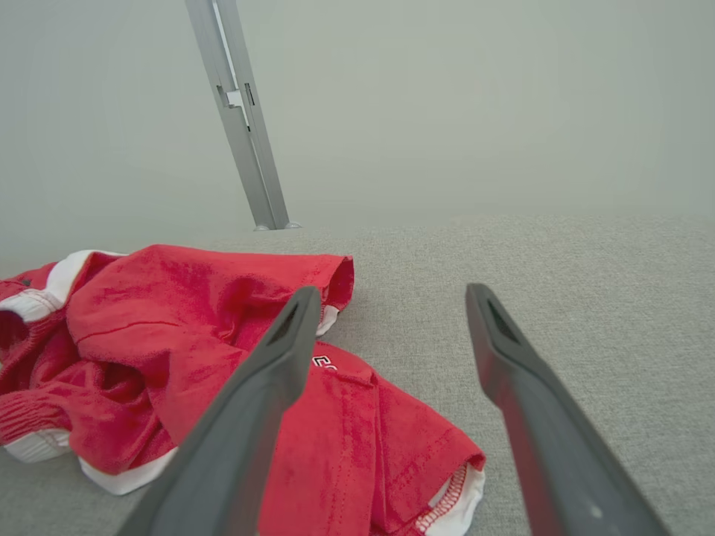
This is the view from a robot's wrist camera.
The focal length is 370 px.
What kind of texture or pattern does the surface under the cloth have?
Fine grey speckles

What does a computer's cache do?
It keeps frequently used data close at hand so it can be accessed faster.

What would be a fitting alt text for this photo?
A crumpled red garment with white edging lies on a grey surface in front of two gripper fingers.

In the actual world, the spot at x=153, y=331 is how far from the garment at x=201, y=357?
1.3 inches

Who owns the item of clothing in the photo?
The photo can't tell us.

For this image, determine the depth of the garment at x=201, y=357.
8.0 inches

